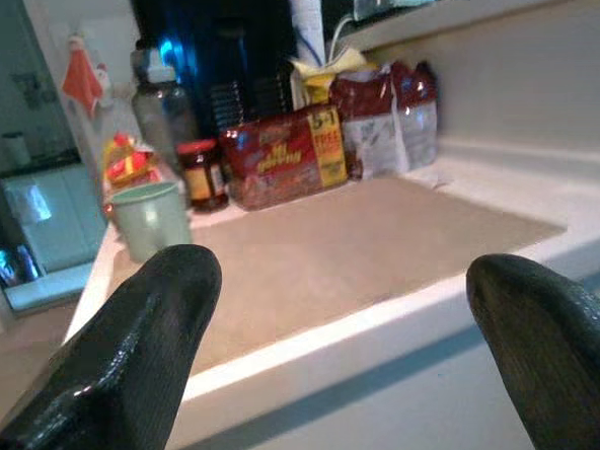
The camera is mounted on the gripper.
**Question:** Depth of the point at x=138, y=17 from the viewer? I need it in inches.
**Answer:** The depth is 29.3 in.

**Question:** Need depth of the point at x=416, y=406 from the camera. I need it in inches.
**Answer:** I'd estimate 13.2 in.

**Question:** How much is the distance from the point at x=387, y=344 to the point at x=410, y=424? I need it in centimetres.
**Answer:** approx 9.7 cm

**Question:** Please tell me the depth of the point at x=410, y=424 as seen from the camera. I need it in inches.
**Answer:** 13.4 in or so.

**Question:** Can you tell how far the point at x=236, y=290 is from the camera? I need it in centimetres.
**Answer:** I'd estimate 38.7 cm.

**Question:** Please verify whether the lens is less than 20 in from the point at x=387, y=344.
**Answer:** Yep.

